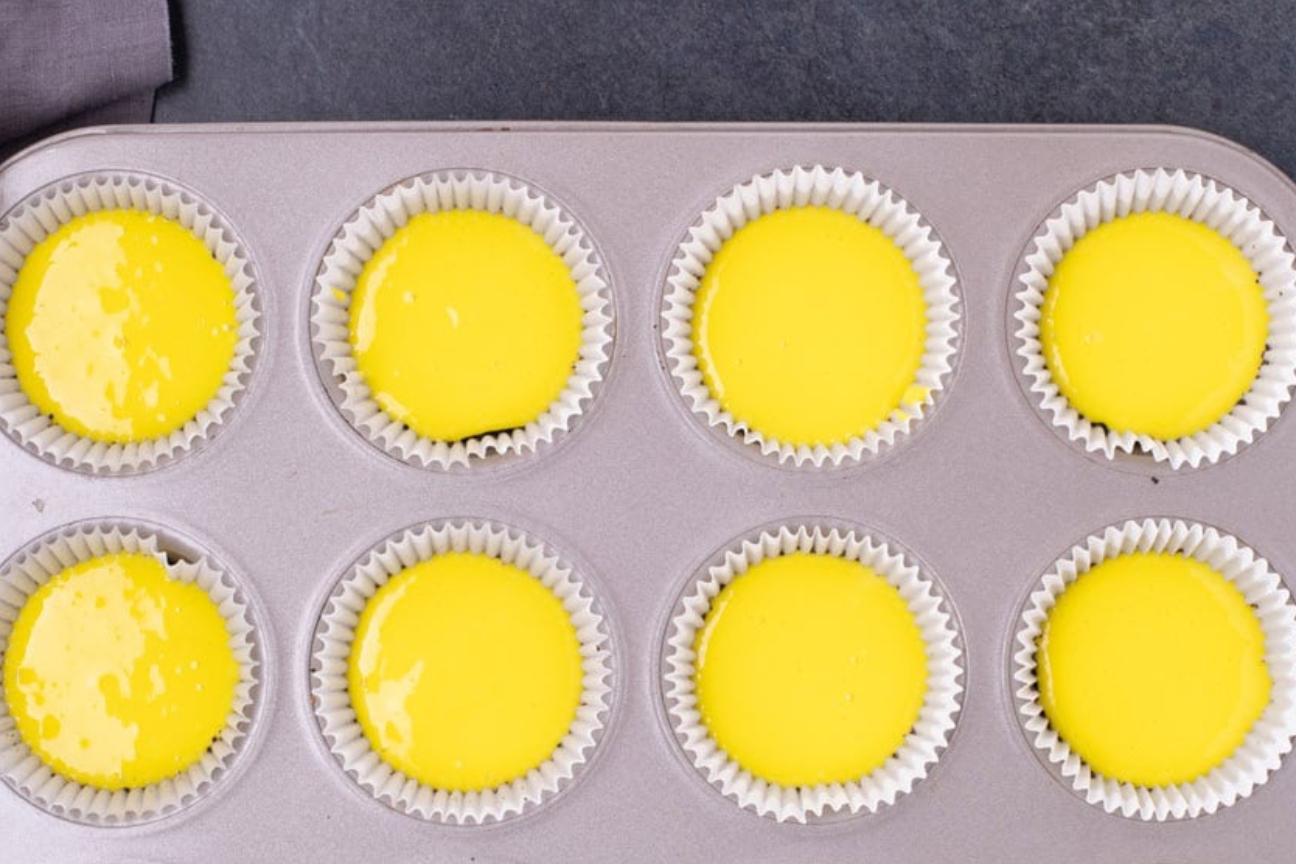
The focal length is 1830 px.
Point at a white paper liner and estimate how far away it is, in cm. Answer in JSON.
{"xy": [376, 235], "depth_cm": 45.1}
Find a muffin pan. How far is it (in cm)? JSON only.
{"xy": [636, 768], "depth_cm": 44.3}
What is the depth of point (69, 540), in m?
0.444
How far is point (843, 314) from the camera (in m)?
0.449
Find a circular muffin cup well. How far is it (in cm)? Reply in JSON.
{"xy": [344, 703], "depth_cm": 45.0}
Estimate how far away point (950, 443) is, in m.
0.446
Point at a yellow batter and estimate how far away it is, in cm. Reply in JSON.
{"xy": [463, 673], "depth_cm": 44.3}
